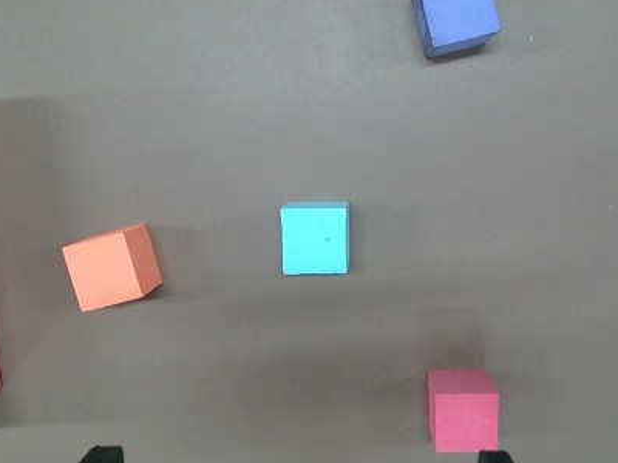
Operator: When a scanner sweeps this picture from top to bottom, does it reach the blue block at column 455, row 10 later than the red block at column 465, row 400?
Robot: no
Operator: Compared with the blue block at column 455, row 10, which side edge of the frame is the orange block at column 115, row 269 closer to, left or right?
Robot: left
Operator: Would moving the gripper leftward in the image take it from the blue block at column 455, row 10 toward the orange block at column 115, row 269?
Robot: yes
